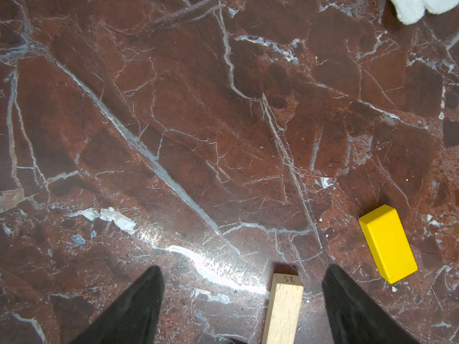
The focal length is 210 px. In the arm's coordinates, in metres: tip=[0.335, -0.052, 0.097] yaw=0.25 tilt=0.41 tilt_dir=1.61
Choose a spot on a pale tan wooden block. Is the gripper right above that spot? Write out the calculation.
Pale tan wooden block: pixel (280, 320)
Going straight down, the gripper lands at: (235, 213)
Gap right in the picture ≈ 0.039 m
Gap up in the picture ≈ -0.087 m
Picture right, in the arm's axes = (cos(yaw), sin(yaw)) = (cos(0.25), sin(0.25)) = (0.969, 0.247)
Picture up, in the arm's axes = (-sin(yaw), cos(yaw)) = (-0.247, 0.969)
Move = gap right × picture right + gap up × picture up = 0.039 × (0.969, 0.247) + (-0.087) × (-0.247, 0.969) = (0.059, -0.075) m
New position = tip + move = (0.335, -0.052) + (0.059, -0.075) = (0.394, -0.127) m
Length of the move = √(0.059² + (-0.075)²) = 0.095 m
Lined up (within 0.02 m)? 0.095 ≥ 0.02, so no
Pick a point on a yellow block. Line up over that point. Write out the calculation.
Yellow block: pixel (380, 223)
Going straight down, the gripper lands at: (235, 213)
Gap right in the picture ≈ 0.125 m
Gap up in the picture ≈ -0.008 m
Picture right, in the arm's axes = (cos(yaw), sin(yaw)) = (cos(0.25), sin(0.25)) = (0.969, 0.247)
Picture up, in the arm's axes = (-sin(yaw), cos(yaw)) = (-0.247, 0.969)
Move = gap right × picture right + gap up × picture up = 0.125 × (0.969, 0.247) + (-0.008) × (-0.247, 0.969) = (0.123, 0.023) m
New position = tip + move = (0.335, -0.052) + (0.123, 0.023) = (0.458, -0.029) m
Length of the move = √(0.123² + 0.023²) = 0.125 m
Lined up already (within 0.02 m)? 0.125 ≥ 0.02, so no
